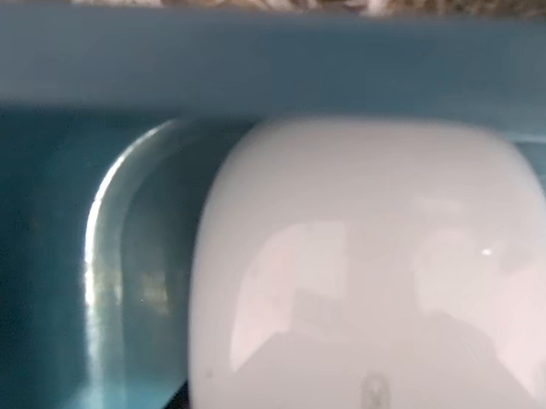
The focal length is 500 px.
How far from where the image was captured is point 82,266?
0.367 feet

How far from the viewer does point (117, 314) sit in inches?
4.58

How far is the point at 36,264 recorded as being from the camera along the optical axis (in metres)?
0.103

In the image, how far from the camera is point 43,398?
0.377 feet

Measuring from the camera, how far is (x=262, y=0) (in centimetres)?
8.9

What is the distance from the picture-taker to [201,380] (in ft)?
0.264

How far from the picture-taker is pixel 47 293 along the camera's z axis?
10.8 cm

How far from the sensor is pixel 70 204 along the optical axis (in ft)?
0.341

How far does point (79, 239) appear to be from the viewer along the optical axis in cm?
10.9

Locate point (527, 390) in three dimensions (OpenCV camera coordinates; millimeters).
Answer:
(37, 25, 70)
